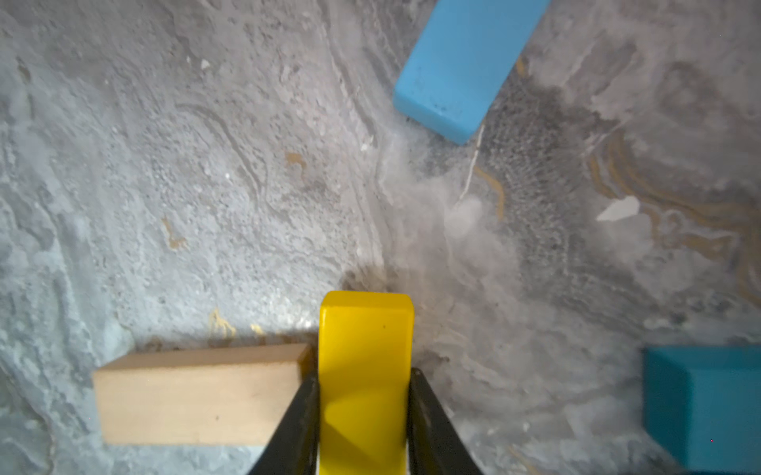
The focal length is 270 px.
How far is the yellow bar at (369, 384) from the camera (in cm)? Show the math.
True span ≈ 2.7 cm
Opposite edges: (319, 382), (408, 386)
Span in the image = √((408 - 319)² + (386 - 382)²) = 89 px
Distance from the camera = focal length × true span / span in the image = 270 × 2.7 / 89 = 8.2 cm
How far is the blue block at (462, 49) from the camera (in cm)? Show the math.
True span ≈ 2.7 cm
Opposite edges: (424, 28), (507, 74)
Span in the image = √((507 - 424)² + (74 - 28)²) = 95 px
Distance from the camera = focal length × true span / span in the image = 270 × 2.7 / 95 = 7.7 cm
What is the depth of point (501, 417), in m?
0.099
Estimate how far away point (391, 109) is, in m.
0.096
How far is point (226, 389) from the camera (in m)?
0.096
